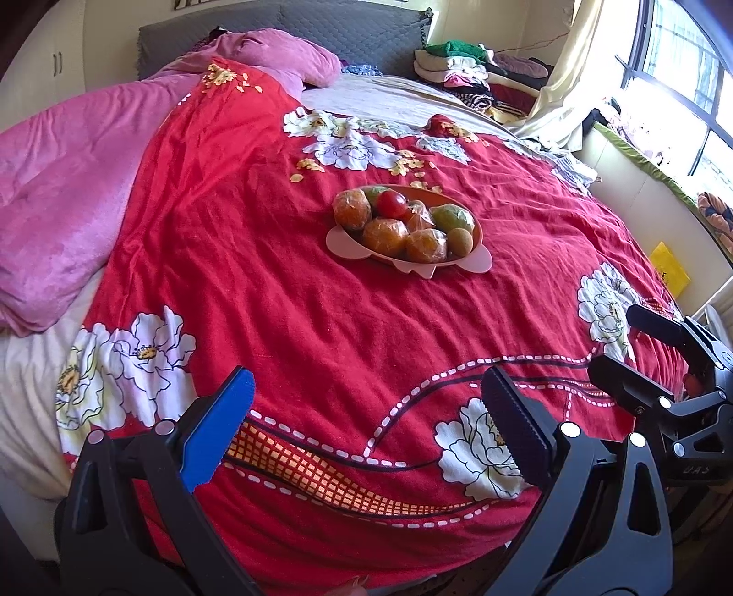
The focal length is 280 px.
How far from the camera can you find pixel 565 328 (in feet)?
0.74

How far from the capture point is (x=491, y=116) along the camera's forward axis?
1.37 m

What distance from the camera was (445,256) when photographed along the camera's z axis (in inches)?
9.79

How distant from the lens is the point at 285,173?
1.079 feet

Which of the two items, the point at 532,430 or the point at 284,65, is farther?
the point at 284,65

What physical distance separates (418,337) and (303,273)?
0.11 meters

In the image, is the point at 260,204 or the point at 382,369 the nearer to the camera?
the point at 382,369

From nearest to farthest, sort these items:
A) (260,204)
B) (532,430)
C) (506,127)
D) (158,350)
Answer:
(532,430)
(158,350)
(260,204)
(506,127)

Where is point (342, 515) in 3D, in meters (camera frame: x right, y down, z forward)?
(-0.014, 0.130, 0.128)

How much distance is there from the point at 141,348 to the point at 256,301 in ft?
0.34

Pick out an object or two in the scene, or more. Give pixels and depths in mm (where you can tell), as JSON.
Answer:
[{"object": "small brown round fruit", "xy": [459, 241], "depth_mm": 250}, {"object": "grey headboard", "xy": [293, 32]}, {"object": "pink bowl", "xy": [341, 239], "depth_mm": 254}, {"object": "red tomato", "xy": [392, 204], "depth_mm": 258}, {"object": "pink duvet", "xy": [60, 183]}, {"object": "green fruit", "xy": [453, 219], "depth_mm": 267}]

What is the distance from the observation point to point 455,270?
0.849 ft

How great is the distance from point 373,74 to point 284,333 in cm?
189.3

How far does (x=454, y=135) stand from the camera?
0.51m

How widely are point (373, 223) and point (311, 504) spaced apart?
22.9 cm

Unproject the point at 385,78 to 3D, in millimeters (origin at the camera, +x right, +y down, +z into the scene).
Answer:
(114, -1271, 1317)

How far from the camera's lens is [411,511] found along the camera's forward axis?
0.13 metres

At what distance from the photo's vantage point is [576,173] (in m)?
1.12
